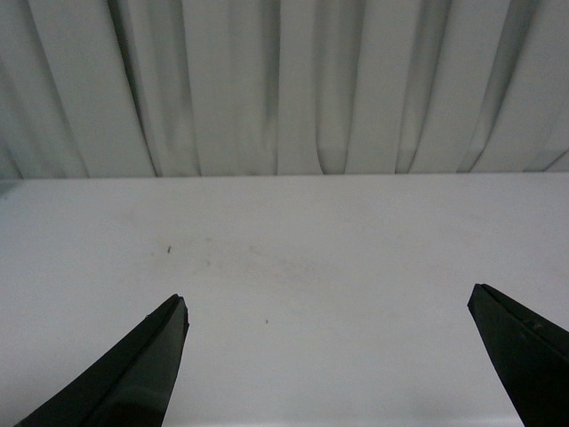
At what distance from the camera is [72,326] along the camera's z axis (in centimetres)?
42.7

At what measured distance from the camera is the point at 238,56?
0.537 m

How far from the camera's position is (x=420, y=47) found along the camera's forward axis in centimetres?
54.4

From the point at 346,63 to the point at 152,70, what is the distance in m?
0.302

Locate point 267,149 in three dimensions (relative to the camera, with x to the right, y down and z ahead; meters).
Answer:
(-0.031, -0.122, 0.630)

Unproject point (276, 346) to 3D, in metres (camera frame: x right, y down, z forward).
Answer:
(-0.009, 0.145, 0.399)

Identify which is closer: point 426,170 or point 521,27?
point 521,27

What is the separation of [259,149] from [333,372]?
39.7 cm

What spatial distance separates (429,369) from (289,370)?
148mm

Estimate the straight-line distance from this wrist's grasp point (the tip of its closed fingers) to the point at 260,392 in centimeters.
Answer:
29.4

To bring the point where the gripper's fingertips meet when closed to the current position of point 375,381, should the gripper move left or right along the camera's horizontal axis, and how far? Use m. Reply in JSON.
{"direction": "right", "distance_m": 0.085}

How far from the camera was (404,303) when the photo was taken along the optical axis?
1.486ft

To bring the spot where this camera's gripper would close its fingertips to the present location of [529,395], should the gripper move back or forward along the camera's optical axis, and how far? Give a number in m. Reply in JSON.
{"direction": "back", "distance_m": 0.022}

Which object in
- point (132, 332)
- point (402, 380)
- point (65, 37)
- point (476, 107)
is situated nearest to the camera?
point (132, 332)

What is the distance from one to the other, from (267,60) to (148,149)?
0.264m

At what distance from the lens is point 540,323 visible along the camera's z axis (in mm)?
78

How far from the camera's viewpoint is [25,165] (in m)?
0.642

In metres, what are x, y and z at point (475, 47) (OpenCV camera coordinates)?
(0.288, -0.258, 0.531)

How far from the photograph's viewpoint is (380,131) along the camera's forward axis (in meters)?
0.608

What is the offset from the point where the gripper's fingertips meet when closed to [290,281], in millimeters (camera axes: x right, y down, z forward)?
(0, 65, 389)

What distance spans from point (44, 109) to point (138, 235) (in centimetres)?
25.8

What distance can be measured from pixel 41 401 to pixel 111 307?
4.98 inches

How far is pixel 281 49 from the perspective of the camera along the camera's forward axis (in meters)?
0.518

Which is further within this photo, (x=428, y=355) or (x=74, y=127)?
(x=74, y=127)

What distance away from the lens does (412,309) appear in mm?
445

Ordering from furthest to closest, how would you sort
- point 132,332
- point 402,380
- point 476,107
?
point 476,107 > point 402,380 > point 132,332

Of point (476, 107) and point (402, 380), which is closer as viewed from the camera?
point (402, 380)
